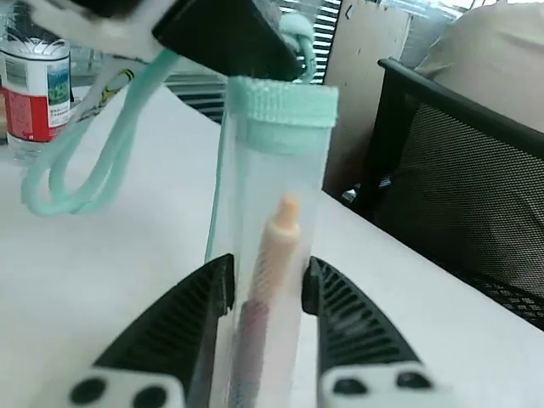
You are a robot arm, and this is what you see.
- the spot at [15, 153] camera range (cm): 42.9
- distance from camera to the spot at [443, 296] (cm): 45.7
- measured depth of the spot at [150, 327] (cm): 9.3
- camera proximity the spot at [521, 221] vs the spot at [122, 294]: spot at [122, 294]
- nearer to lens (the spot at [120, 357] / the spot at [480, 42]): spot at [120, 357]
